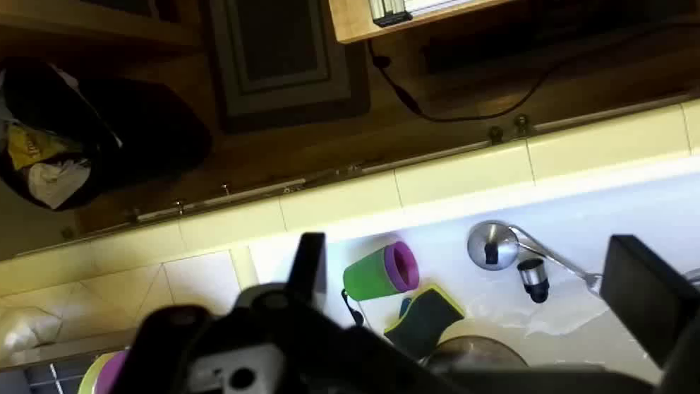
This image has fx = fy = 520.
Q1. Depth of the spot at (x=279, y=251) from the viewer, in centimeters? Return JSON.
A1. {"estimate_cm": 70.3}

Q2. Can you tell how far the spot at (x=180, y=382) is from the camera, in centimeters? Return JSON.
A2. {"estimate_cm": 9.1}

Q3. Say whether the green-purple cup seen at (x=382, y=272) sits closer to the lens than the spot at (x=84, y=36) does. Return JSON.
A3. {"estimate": true}

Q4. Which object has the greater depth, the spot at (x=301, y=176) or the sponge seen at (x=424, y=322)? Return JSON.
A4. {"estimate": "spot at (x=301, y=176)"}

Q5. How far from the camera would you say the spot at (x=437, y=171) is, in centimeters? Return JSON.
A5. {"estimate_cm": 59.1}

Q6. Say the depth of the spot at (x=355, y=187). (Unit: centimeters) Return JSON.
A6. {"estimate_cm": 62.5}

